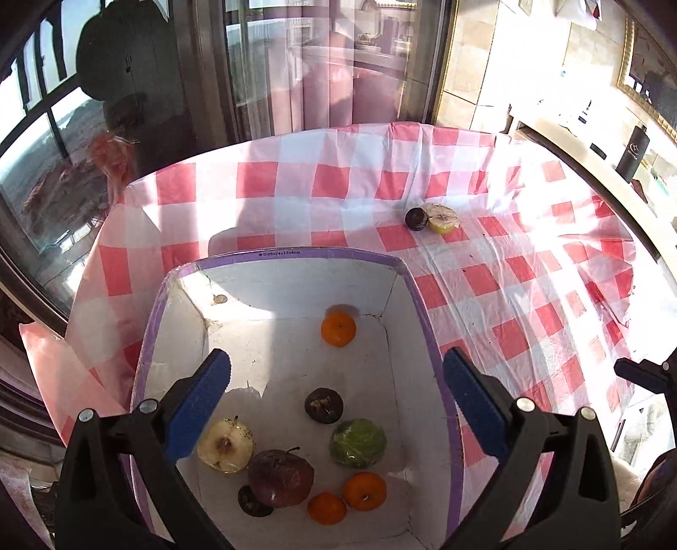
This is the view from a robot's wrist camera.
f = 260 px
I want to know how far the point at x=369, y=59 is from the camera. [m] Its depth is about 0.46 m.
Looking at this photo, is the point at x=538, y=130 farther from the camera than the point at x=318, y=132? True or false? True.
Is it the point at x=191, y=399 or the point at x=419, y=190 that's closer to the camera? Going with the point at x=191, y=399.
